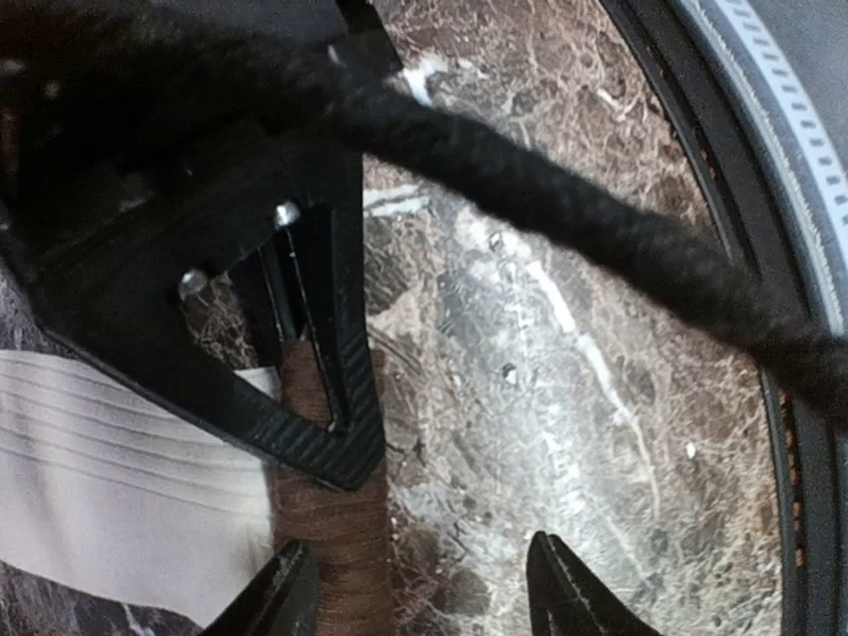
What is the current distance between the fingertips and the ribbed cream fabric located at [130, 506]? Use cm. Digits only. -> 9.0
